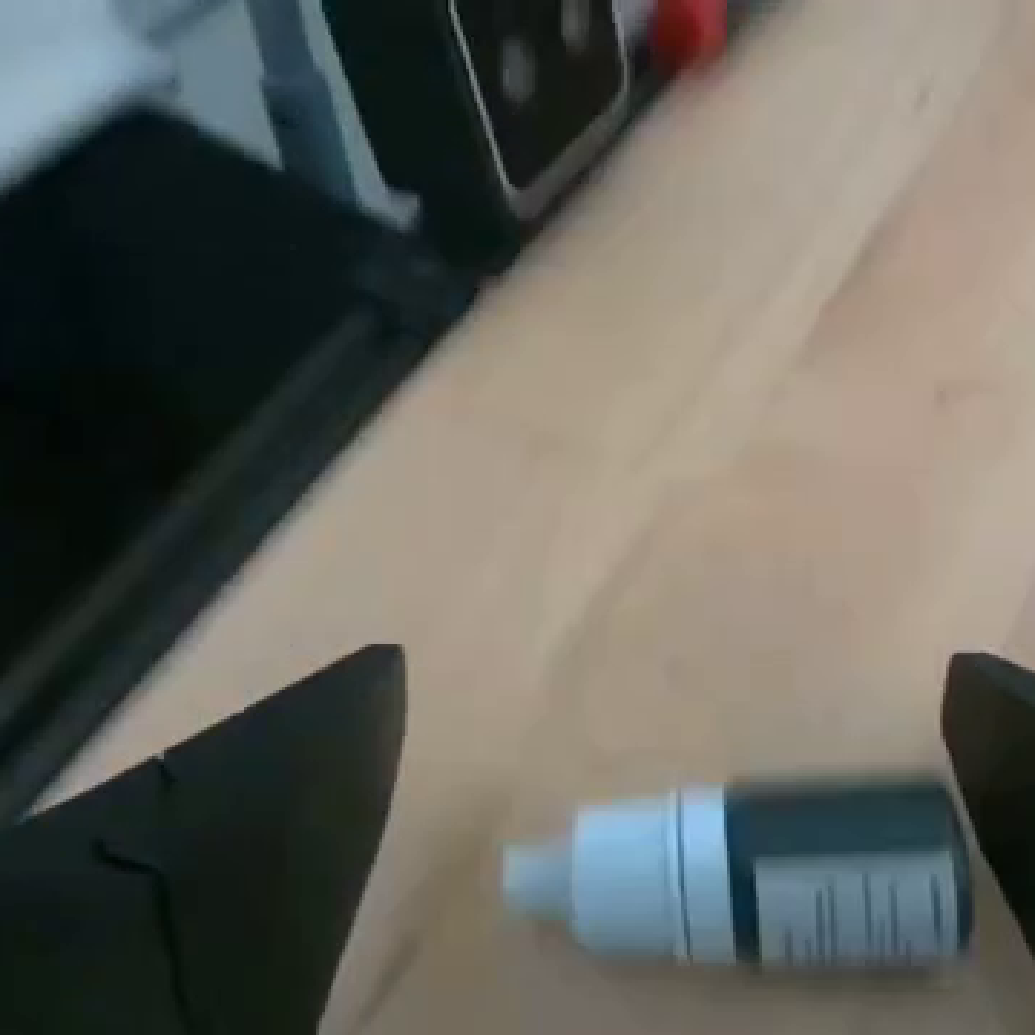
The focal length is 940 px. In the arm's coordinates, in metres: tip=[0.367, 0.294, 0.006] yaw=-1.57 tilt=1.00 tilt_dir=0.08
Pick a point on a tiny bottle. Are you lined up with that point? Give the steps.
Tiny bottle: pixel (757, 869)
Spot straight below the gripper: (700, 729)
Offset right in the picture ≈ 0.006 m
Offset up in the picture ≈ -0.022 m
Picture right, in the arm's axes = (cos(yaw), sin(yaw)) = (cos(-1.57), sin(-1.57)) = (0.001, -1.000)
Picture up, in the arm's axes = (-sin(yaw), cos(yaw)) = (1.000, 0.001)
Move = offset right * picture right + offset up * picture up = 0.006 * (0.001, -1.000) + (-0.022) * (1.000, 0.001) = (-0.022, -0.006) m
Target = tip + move = (0.367, 0.294) + (-0.022, -0.006) = (0.345, 0.288) m
Distance to move = sqrt((-0.022)^2 + (-0.006)^2) = 0.023 m
Lined up (within 0.02 m)? 0.023 >= 0.02, so no
